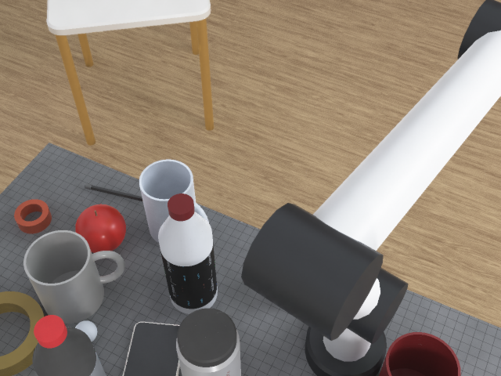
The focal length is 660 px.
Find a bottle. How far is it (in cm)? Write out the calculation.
Location: (188, 256)
Edges: (162, 258), (213, 247)
Size in pixels = sqrt((213 - 162)^2 + (258 - 247)^2) = 52 px
True size ≈ 6.3 cm
Depth = focal length * true size / size in pixels = 660 * 6.3 / 52 = 80.0 cm
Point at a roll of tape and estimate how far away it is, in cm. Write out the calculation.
Location: (30, 208)
Edges: (17, 223), (49, 209)
Size in pixels = sqrt((49 - 17)^2 + (223 - 209)^2) = 35 px
True size ≈ 4.8 cm
Depth = focal length * true size / size in pixels = 660 * 4.8 / 35 = 90.5 cm
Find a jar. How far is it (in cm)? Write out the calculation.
Location: (208, 345)
Edges: (176, 341), (239, 341)
Size in pixels = 239 - 176 = 63 px
True size ≈ 6.6 cm
Depth = focal length * true size / size in pixels = 660 * 6.6 / 63 = 69.1 cm
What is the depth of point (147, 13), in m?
1.768
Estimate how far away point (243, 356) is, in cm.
84.7
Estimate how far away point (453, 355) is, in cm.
74.1
